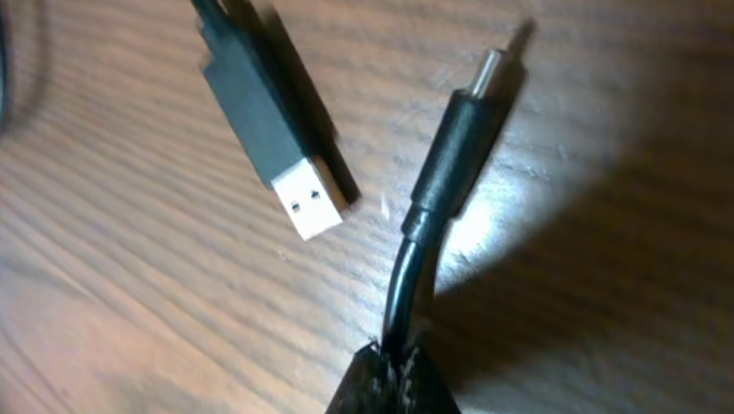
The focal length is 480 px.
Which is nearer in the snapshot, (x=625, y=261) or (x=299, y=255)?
(x=625, y=261)

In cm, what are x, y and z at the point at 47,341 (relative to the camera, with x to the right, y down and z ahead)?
(-12.8, 5.4, 19.2)

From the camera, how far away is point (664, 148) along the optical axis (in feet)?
0.20

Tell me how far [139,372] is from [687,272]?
16.0cm

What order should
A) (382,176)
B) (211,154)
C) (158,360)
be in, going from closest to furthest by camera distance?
(382,176), (211,154), (158,360)

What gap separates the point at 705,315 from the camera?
0.214 ft

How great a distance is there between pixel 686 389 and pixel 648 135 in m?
0.04

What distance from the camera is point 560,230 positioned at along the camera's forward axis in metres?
0.07

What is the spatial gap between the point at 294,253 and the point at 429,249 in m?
0.03

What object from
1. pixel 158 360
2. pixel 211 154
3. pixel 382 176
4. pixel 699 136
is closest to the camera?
pixel 699 136

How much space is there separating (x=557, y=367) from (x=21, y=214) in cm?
18.2

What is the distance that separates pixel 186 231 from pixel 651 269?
0.10 metres

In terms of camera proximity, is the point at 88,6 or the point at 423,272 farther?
the point at 88,6

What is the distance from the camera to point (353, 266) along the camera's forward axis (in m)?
0.10

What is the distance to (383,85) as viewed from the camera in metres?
0.08

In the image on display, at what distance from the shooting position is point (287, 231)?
0.10 m

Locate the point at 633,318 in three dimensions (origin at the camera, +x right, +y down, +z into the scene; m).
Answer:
(0.041, 0.017, 0.070)

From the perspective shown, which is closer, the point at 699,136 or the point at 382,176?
the point at 699,136

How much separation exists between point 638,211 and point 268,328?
86 millimetres

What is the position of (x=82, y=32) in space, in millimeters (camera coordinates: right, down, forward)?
(-72, -44, 123)

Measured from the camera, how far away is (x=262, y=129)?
0.301 feet

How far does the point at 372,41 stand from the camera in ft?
0.27

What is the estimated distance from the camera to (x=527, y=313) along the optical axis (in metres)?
0.08
